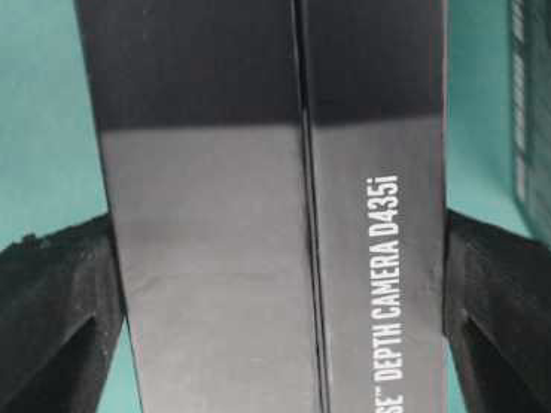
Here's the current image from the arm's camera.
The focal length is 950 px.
Prompt: Along the viewing direction, how far away is the point at (481,391)?
Response: 13.5 cm

Prompt: Which is more close to camera, the point at (514,203) or the point at (478,306)?
Response: The point at (478,306)

Prompt: I want to know how far the point at (45,221) is from the camera.
Response: 27.2 cm

